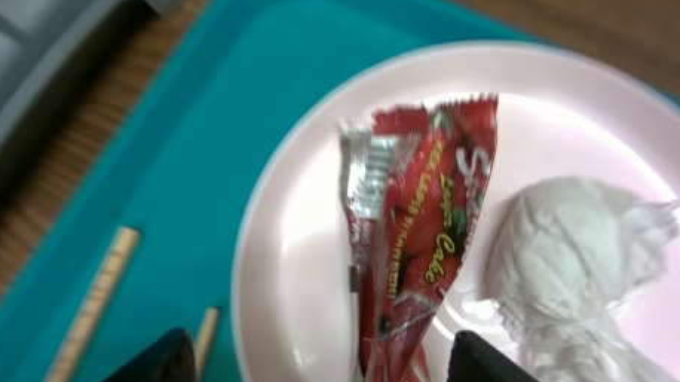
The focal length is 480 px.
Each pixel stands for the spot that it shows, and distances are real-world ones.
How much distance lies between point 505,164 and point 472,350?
0.443 feet

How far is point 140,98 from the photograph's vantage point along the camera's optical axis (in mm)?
233

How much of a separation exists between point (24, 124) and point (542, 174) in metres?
0.220

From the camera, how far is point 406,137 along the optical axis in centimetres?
18.5

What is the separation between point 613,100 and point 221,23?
0.568 ft

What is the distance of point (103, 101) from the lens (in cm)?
23.5

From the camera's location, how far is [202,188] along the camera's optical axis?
8.54 inches

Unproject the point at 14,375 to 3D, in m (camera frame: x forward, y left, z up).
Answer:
(0.203, 0.141, -0.080)

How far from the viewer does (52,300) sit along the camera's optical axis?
0.677 ft

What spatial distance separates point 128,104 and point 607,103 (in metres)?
0.214

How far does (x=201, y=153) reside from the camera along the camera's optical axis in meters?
0.221

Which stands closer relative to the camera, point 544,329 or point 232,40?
point 544,329

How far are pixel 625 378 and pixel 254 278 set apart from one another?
0.455 ft

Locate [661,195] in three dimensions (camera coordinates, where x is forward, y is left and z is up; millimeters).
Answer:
(187, -122, -2)

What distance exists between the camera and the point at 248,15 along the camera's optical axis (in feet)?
0.760

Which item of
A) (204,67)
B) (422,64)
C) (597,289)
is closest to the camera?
(597,289)

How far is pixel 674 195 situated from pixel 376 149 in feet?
0.369

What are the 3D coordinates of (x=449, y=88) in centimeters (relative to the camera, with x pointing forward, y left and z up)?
(20.8, -4.7, 4.4)

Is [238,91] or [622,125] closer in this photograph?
[622,125]

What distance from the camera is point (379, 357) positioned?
6.50 inches

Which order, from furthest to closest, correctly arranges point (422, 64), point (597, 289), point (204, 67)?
point (204, 67) → point (422, 64) → point (597, 289)

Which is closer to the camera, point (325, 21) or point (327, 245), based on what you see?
point (327, 245)

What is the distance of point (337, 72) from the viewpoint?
0.741 feet
